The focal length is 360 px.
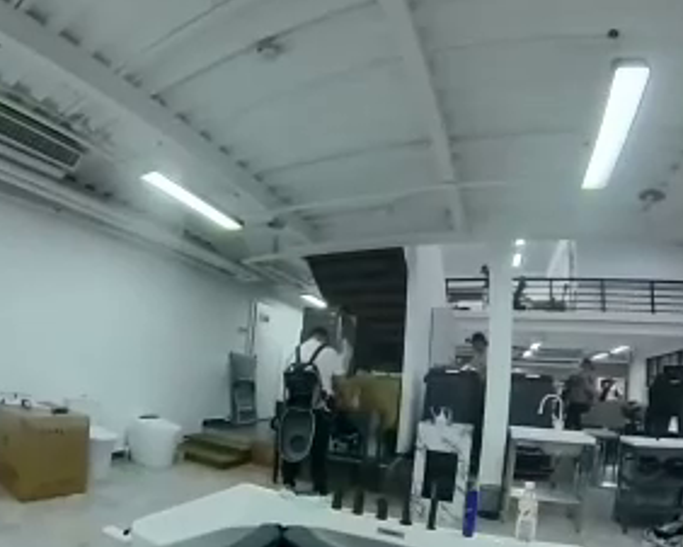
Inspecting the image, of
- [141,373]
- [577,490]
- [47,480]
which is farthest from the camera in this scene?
[141,373]

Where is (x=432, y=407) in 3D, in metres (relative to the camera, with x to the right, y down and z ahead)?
(0.922, 1.288, 3.414)

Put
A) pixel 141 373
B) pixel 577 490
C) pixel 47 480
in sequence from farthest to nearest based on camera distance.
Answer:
pixel 141 373 → pixel 577 490 → pixel 47 480

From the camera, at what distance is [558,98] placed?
2090mm

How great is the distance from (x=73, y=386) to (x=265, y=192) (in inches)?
104.40

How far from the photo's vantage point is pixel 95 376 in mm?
3108

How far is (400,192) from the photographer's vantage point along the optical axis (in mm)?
3232

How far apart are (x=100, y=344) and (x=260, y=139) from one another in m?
2.590

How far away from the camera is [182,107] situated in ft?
7.728

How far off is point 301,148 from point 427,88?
44.32 inches

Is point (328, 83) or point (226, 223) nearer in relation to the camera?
point (328, 83)

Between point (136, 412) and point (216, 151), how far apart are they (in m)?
2.901

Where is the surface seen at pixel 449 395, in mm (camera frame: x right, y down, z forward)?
(1087, 1167, 3434)

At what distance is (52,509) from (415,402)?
3.459 m

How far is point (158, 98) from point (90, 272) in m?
2.054

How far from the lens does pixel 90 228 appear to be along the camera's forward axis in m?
3.340

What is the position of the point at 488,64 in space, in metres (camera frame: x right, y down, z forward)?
(0.822, -1.184, 1.957)

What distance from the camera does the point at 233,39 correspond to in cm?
186.1

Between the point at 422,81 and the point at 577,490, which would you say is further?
the point at 577,490

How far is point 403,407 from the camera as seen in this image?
3593 mm

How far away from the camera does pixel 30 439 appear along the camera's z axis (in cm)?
184.3

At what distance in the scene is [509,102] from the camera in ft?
7.273
